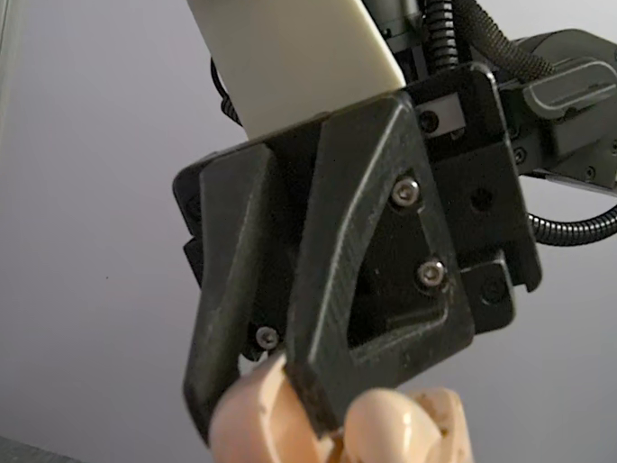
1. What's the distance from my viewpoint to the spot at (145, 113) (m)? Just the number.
0.750
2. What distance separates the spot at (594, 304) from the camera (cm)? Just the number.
69.3
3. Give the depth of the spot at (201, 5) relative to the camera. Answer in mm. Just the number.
156
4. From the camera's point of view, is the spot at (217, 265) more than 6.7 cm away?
Yep
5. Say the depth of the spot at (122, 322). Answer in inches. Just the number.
30.5
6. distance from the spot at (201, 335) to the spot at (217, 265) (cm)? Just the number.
1.9
